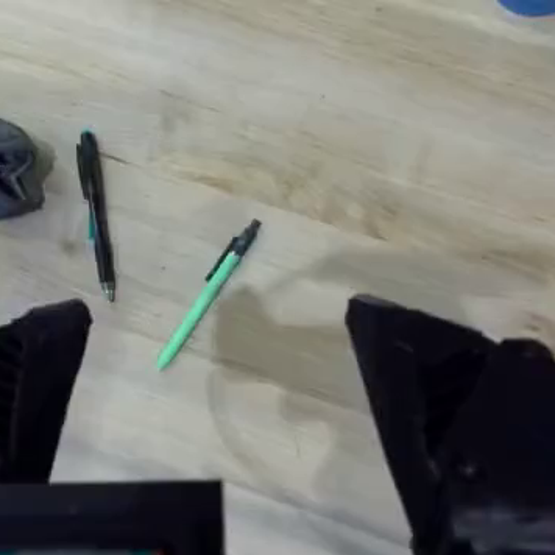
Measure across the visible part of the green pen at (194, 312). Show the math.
Actual size ≈ 14.5 cm
Edges: (157, 368), (256, 220)
Size in pixels = sqrt((256 - 157)^2 + (368 - 220)^2) = 178 px
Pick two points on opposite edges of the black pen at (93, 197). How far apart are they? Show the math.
Actual size ≈ 14.2 cm
Edges: (84, 131), (108, 299)
Size in pixels = sqrt((108 - 84)^2 + (299 - 131)^2) = 170 px
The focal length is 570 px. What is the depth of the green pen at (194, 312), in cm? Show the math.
Distance from the camera = focal length * actual size / size in pixels = 570 * 14.5 / 178 = 46.4 cm
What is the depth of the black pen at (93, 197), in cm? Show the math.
Distance from the camera = focal length * actual size / size in pixels = 570 * 14.2 / 170 = 47.6 cm
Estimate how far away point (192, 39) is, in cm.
47.5
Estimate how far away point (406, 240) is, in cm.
45.0
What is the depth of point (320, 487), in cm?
45.4
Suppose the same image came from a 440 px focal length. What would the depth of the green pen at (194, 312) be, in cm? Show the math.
Distance from the camera = focal length * actual size / size in pixels = 440 * 14.5 / 178 = 35.8 cm
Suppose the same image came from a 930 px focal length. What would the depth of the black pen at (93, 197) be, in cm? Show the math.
Distance from the camera = focal length * actual size / size in pixels = 930 * 14.2 / 170 = 77.7 cm
